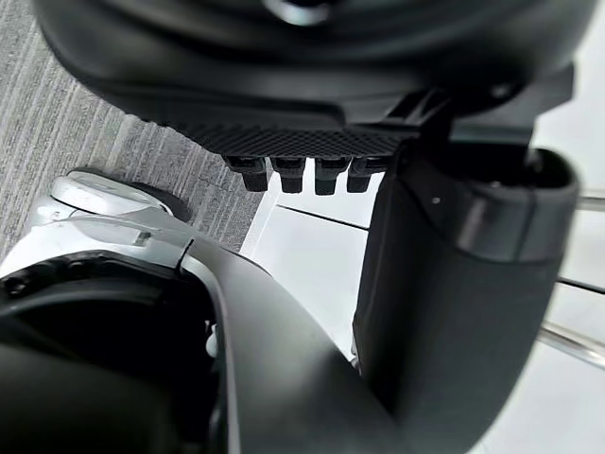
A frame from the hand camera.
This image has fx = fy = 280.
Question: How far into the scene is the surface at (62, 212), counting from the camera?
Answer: Approximately 18.5 inches.

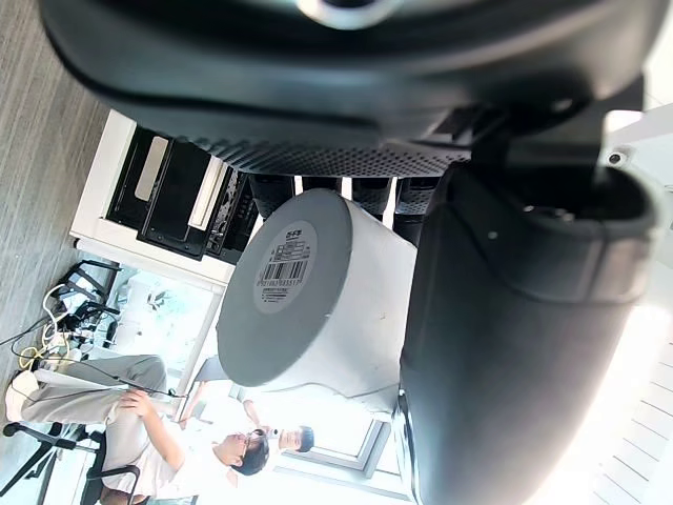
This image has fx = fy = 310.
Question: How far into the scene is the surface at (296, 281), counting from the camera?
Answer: Approximately 3.7 inches.

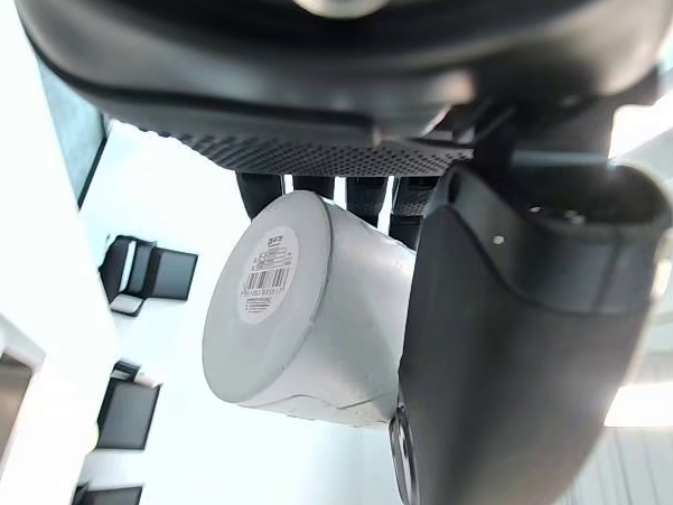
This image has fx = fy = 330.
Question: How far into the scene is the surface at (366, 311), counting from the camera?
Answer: Approximately 3.4 inches.

